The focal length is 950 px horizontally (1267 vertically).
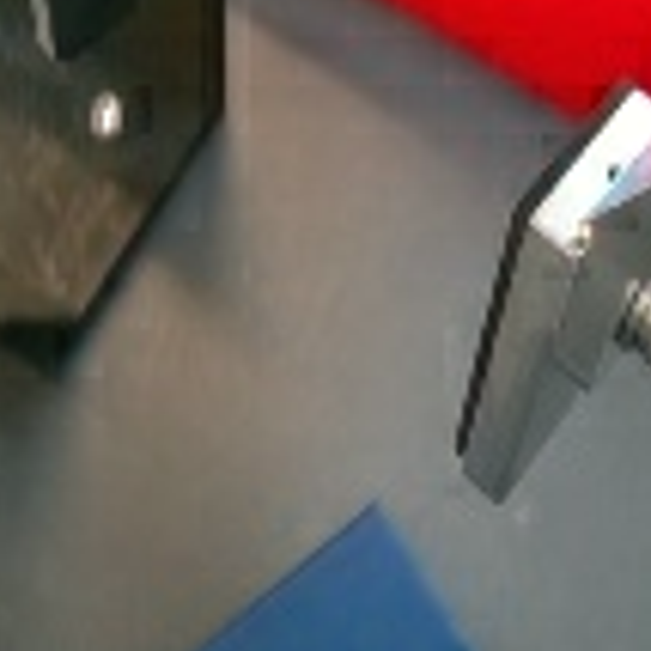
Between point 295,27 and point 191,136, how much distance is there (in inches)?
2.10

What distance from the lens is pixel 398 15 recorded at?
1.040 ft

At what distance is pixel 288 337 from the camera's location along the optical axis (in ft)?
0.848

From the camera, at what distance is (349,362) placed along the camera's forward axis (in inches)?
10.09

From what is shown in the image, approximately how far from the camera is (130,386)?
0.247m

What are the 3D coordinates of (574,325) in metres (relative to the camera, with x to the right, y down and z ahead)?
(0.029, 0.000, 0.116)

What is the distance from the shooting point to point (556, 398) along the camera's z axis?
12.7 cm

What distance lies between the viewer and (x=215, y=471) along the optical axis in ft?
0.784

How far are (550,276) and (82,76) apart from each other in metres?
0.204

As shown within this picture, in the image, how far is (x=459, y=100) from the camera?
0.302 m

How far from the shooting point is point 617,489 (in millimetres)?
247

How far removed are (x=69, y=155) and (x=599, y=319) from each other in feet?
0.635

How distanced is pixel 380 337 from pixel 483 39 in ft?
0.291

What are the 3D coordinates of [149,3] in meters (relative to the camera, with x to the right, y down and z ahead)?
(-0.051, -0.070, 0.274)

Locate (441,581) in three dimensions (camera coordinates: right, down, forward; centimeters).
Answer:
(2.7, 4.6, 23.1)

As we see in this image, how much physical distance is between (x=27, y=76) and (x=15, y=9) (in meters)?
0.023

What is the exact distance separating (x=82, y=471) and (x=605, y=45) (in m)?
0.172

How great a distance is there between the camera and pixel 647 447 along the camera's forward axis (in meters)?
0.253
